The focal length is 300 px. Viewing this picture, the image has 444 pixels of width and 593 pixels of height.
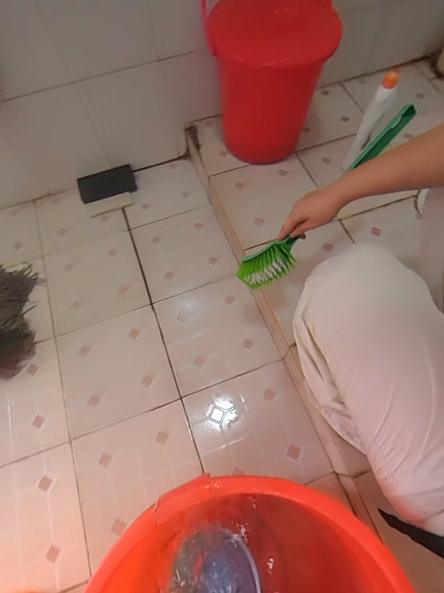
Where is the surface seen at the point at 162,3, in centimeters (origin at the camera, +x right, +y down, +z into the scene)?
(-12.4, -61.1, 65.7)

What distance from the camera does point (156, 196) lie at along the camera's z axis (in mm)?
1101

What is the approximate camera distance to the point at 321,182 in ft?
3.204

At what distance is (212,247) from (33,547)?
0.915 metres

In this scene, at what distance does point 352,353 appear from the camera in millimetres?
365

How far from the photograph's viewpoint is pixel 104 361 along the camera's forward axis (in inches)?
34.11

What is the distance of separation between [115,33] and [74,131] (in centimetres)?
43.6

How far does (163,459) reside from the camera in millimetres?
753

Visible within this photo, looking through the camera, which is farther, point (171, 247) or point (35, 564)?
point (171, 247)

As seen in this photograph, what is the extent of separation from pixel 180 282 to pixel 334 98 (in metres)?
0.801

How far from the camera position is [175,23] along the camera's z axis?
77.4 cm

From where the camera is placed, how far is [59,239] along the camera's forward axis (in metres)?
1.058

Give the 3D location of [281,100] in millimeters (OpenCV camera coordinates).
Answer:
(217, -718, 1141)

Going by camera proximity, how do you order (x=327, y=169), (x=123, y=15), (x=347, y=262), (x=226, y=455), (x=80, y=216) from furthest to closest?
(x=80, y=216), (x=327, y=169), (x=226, y=455), (x=123, y=15), (x=347, y=262)

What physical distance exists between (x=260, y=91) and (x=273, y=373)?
911mm

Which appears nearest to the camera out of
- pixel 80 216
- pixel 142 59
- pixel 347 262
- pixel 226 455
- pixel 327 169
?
pixel 347 262

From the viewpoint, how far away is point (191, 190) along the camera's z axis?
110.6cm

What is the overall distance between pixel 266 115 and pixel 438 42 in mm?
699

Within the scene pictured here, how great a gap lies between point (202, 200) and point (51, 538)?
1041 mm

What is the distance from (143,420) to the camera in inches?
31.38

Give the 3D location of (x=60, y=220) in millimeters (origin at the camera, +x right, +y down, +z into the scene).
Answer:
(-570, -266, 1085)

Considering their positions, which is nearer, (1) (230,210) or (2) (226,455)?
(2) (226,455)
